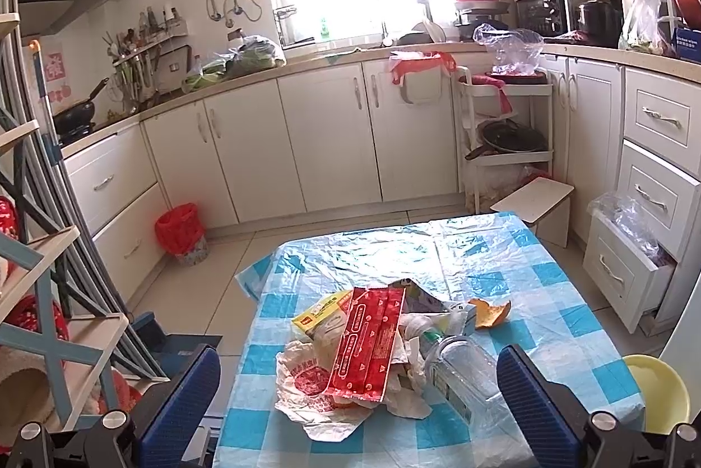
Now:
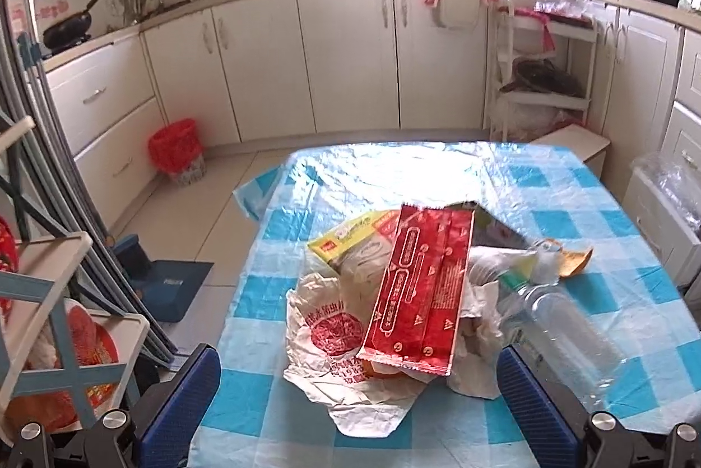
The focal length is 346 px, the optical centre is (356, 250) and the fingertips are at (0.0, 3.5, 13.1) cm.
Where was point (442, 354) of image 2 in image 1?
[378, 389]
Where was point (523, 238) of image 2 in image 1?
[442, 303]
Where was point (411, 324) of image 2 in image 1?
[358, 369]
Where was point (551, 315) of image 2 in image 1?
[457, 358]
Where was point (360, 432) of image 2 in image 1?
[322, 438]
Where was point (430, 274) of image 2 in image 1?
[371, 336]
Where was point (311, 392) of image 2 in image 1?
[291, 415]
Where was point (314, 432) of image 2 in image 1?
[297, 445]
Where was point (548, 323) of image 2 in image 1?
[454, 364]
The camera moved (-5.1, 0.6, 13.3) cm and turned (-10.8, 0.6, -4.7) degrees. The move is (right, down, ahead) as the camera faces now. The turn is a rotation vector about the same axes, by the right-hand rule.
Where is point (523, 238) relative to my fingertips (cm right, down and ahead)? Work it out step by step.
In image 1: (442, 303)
Lens distortion: too large to triangulate
Depth ≈ 28.3 cm
Right of the camera ≈ 14.9 cm
Down from the camera ≈ -1.0 cm
From the fingertips = (right, down, depth) - fingertips = (14.9, -1.0, 28.3) - (0.0, 3.5, 13.1) = (14.9, -4.5, 15.2) cm
Would the fingertips close on that exact spot? no
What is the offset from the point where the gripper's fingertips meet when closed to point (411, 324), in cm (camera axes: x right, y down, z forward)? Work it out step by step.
In image 1: (358, 369)
Lens distortion: small
Corrected for the turn = (358, 369) rotated by (10.8, -0.6, 4.7) degrees = (348, 299)
Parallax in x = 348 - 411 = -63 px
Pixels from centre = 348 - 356 = -8 px
Depth = (focal length × move right - pixels from centre × move ahead) / parallax = (346 × (-5.1) - (-8) × 13.3) / (-63) = (-1764.6 - (-106.4)) / (-63) = -1658.2 / (-63) = 26.3 cm
Right of the camera ≈ 4.3 cm
Down from the camera ≈ 5.8 cm
From the fingertips = (right, down, depth) - fingertips = (4.3, 5.8, 26.3) - (0.0, 3.5, 13.1) = (4.3, 2.3, 13.2) cm
Would the fingertips close on that exact spot? no
